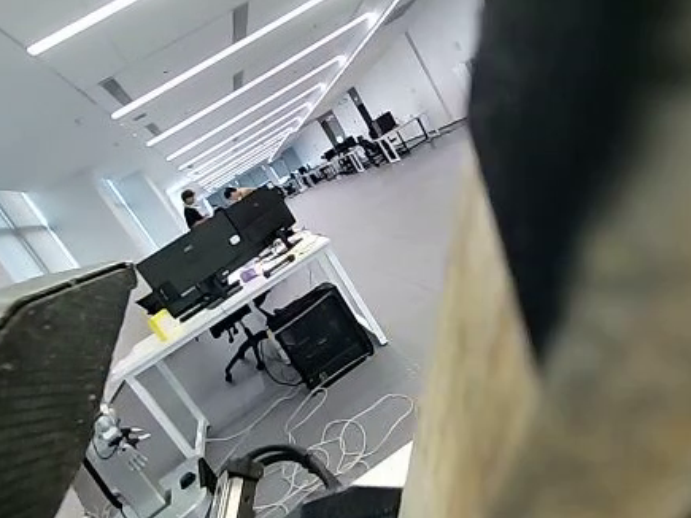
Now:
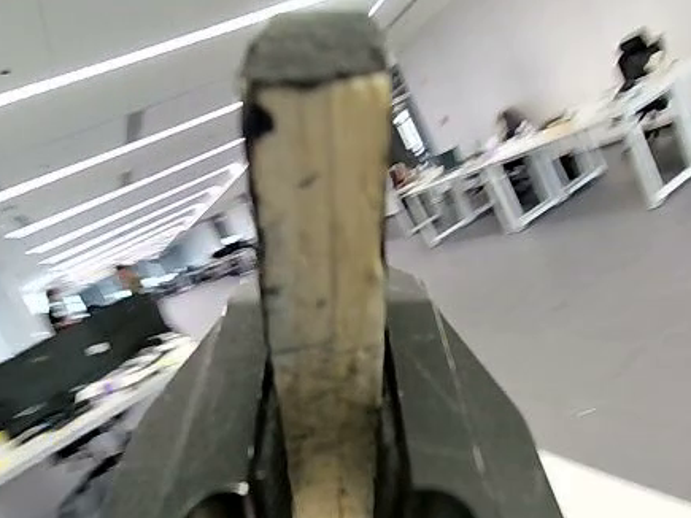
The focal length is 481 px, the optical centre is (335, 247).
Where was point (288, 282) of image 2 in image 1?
moved
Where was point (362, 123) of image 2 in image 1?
moved
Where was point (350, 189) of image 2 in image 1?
moved
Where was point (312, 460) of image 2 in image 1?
moved
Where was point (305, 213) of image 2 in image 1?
moved
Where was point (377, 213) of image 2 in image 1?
moved
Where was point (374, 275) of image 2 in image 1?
moved
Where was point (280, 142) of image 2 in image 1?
moved
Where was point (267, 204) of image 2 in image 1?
moved
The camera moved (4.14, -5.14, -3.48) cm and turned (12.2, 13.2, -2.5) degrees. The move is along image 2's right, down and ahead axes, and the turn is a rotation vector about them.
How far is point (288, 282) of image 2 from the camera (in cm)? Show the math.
Same point in image 1: it moved, so can't triangulate
Depth by eye ≈ 6.0 cm
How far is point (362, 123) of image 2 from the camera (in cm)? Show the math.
Same point in image 1: it moved, so can't triangulate
Depth by eye ≈ 5.8 cm
